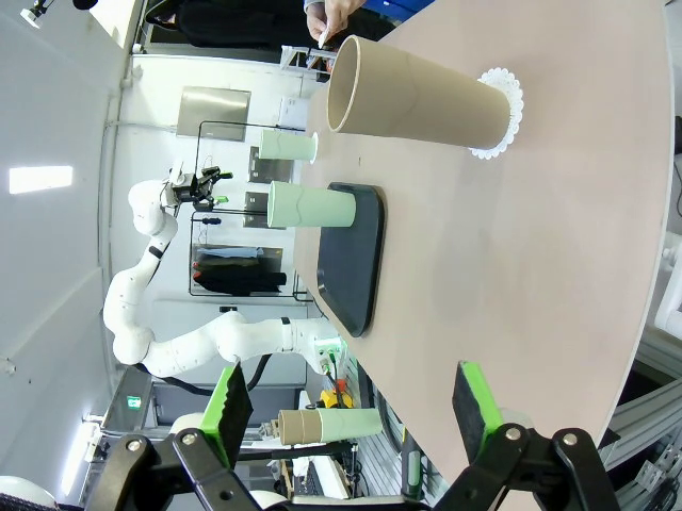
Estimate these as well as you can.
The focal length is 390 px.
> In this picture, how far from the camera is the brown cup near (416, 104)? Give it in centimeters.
~29.1 cm
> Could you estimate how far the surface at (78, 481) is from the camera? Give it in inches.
~96.3 in
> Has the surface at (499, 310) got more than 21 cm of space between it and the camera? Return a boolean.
true
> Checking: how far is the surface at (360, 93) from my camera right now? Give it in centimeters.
~27.1 cm
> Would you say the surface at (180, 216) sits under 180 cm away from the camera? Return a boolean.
false
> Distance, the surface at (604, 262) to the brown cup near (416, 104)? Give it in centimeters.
~18.9 cm
